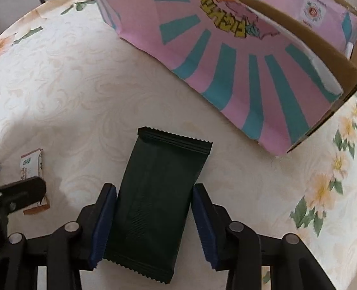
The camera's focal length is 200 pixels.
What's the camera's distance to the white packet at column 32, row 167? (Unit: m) 0.131 metres
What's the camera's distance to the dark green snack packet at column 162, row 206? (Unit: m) 0.110 metres
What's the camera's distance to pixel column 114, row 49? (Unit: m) 0.203 metres
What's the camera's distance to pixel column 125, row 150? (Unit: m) 0.147 metres
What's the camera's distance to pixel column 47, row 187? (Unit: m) 0.129 metres
